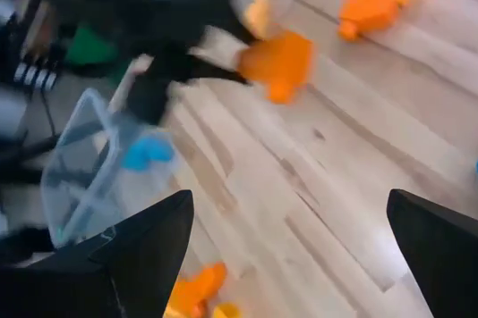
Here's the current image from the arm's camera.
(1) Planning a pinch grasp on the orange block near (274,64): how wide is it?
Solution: The orange block near (274,64) has a width of 56mm.
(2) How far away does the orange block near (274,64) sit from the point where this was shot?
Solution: The distance between the lens and the orange block near (274,64) is 252mm.
